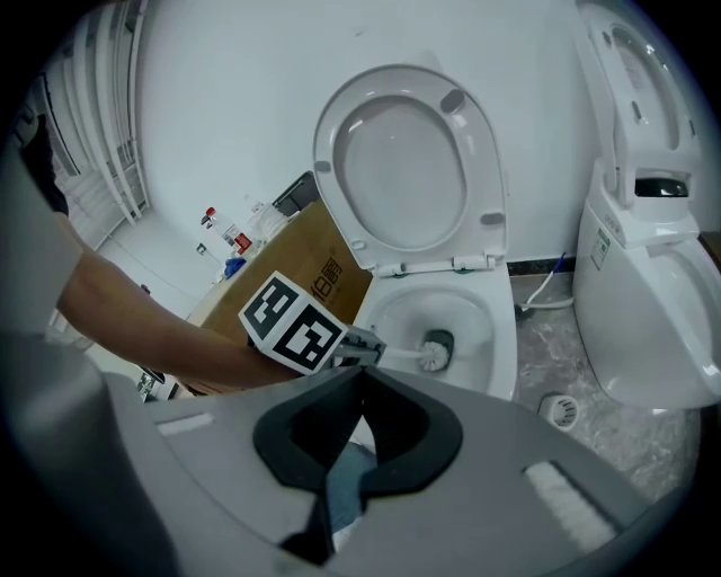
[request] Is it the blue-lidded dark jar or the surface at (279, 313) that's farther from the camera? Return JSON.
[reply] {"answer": null}
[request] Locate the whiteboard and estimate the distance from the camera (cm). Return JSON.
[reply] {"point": null, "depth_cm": null}
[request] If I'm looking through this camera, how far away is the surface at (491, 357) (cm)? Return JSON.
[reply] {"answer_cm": 23.6}
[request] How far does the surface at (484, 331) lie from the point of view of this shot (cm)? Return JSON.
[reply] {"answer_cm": 31.6}
